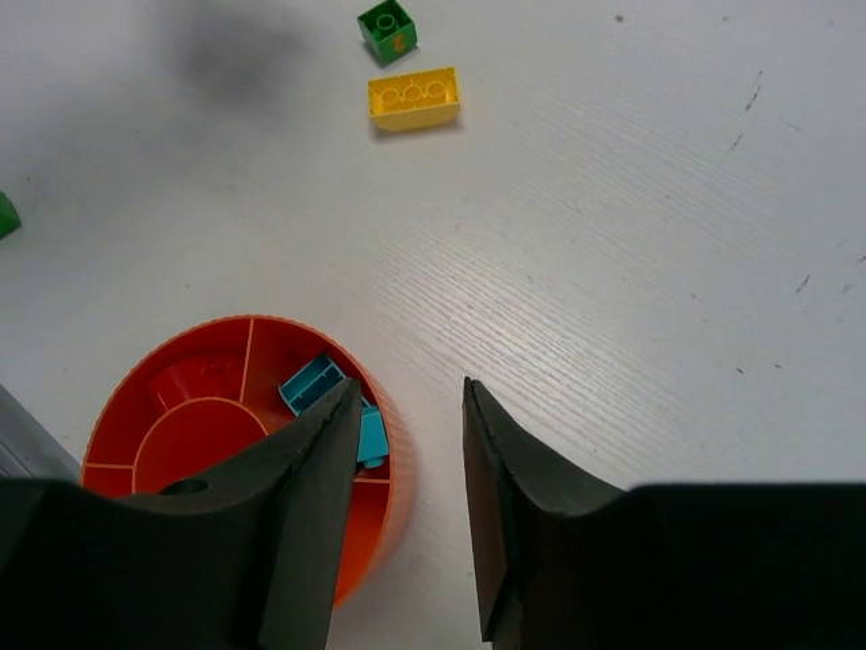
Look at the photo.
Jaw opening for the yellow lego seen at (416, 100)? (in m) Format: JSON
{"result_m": 0.038}
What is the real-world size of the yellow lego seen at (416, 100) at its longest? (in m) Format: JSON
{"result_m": 0.062}
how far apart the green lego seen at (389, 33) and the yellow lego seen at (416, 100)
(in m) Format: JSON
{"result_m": 0.067}
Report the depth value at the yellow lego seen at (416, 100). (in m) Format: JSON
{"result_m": 0.364}
